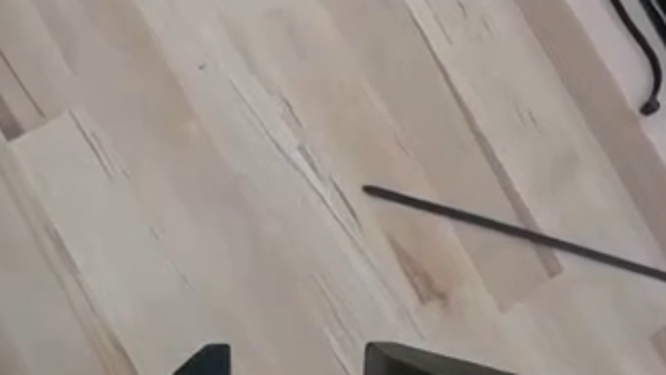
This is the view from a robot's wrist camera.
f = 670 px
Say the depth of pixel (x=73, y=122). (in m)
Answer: 0.320 m.
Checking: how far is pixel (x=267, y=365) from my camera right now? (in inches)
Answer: 12.6 in.
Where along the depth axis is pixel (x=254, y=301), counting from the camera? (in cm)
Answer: 32.5 cm.
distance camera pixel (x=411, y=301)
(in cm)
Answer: 34.7 cm.
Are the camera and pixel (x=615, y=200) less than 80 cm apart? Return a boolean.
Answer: True
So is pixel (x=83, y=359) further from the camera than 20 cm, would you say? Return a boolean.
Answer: True
